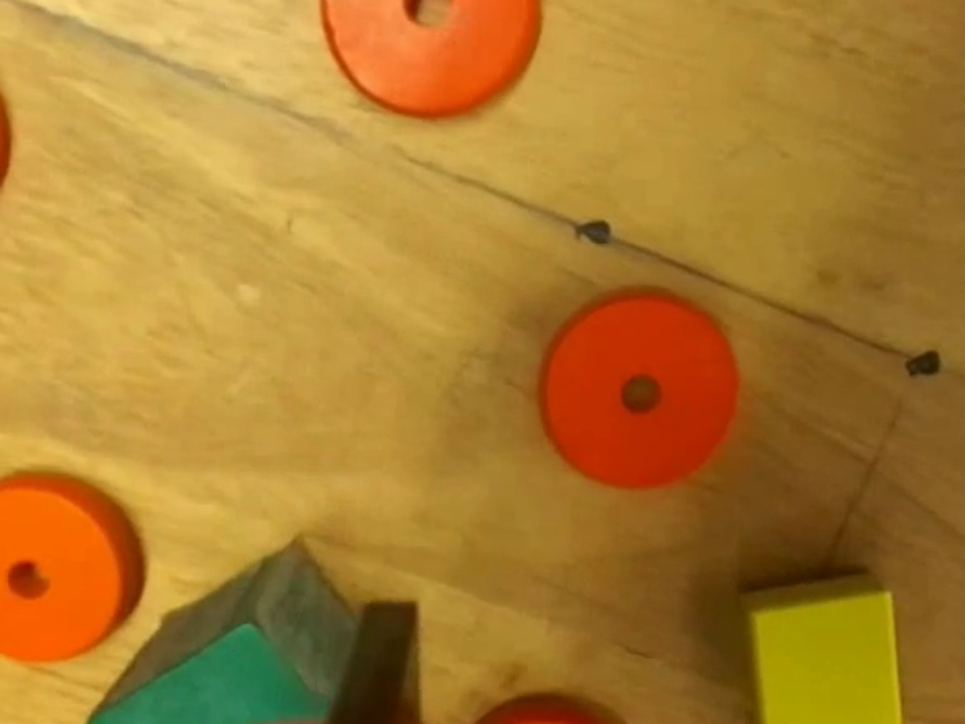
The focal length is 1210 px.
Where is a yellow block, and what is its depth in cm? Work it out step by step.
Position in the image: (827, 667)
Opposite edges: (752, 673), (897, 654)
Apparent size = √((897 - 752)² + (673 - 654)²) = 146 px
True size ≈ 2.8 cm
Depth = focal length · true size / apparent size = 1210 · 2.8 / 146 = 23.2 cm
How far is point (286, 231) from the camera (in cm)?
22.4
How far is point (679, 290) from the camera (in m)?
0.226
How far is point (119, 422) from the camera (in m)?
0.236
